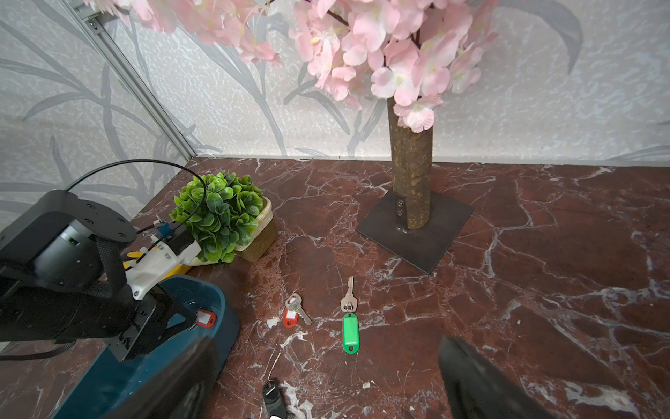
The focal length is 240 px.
| left or right from the fingertips to the green-tagged key | right |
| the green-tagged key forward offset from the fingertips along the gripper's axis | 6.6 in |
